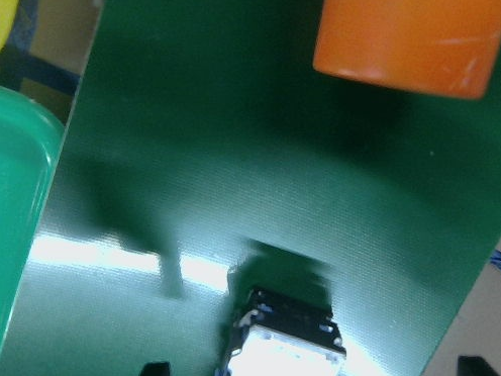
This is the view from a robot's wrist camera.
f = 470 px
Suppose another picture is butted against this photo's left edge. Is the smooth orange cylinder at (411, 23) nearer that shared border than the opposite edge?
no
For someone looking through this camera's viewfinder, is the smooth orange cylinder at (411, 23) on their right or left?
right
